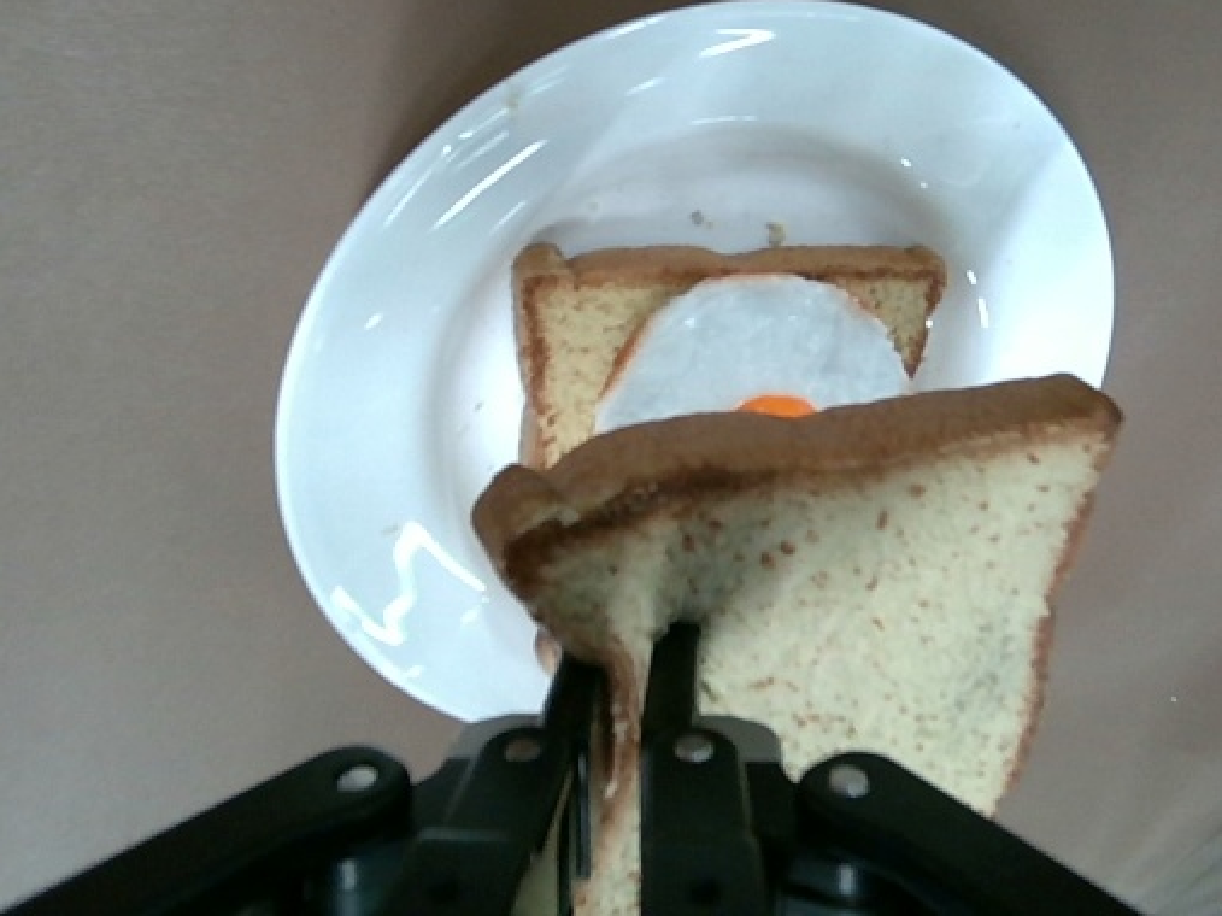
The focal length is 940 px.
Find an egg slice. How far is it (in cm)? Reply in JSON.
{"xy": [770, 343], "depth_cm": 21.3}
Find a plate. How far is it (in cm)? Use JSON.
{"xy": [731, 126], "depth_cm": 21.2}
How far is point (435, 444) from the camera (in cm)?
23.8
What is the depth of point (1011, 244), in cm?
24.9
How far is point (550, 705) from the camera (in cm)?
13.0
